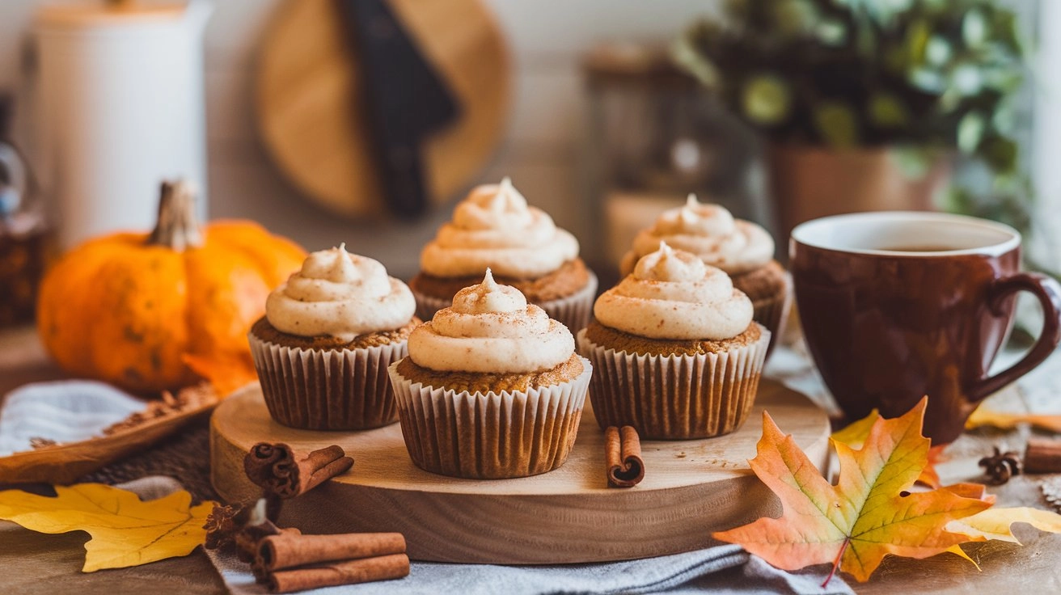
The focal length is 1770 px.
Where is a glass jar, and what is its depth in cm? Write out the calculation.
Position in the image: (659, 146)
Opposite edges: (606, 44), (765, 225)
Size in pixels = sqrt((765 - 606)**2 + (225 - 44)**2) = 241 px
True size ~ 15.6 cm
Depth = focal length * true size / size in pixels = 1770 * 15.6 / 241 = 114.6 cm
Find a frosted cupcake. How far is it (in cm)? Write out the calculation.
Position in the image: (490, 388)
Opposite edges: (450, 475), (530, 305)
Size in pixels = sqrt((530 - 450)**2 + (475 - 305)**2) = 188 px
True size ~ 6.8 cm
Depth = focal length * true size / size in pixels = 1770 * 6.8 / 188 = 64.0 cm
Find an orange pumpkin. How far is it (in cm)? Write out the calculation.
Position in the image: (162, 299)
Opposite edges: (41, 337), (305, 252)
Size in pixels = sqrt((305 - 41)**2 + (337 - 252)**2) = 277 px
True size ~ 13.3 cm
Depth = focal length * true size / size in pixels = 1770 * 13.3 / 277 = 85.0 cm
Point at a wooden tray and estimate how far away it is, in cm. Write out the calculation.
Position in the image: (524, 503)
Opposite edges: (214, 486), (822, 465)
Size in pixels = sqrt((822 - 214)**2 + (486 - 465)**2) = 608 px
True size ~ 21.7 cm
Depth = focal length * true size / size in pixels = 1770 * 21.7 / 608 = 63.2 cm
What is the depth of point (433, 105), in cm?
115.7
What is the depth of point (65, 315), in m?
0.86
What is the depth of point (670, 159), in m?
1.14
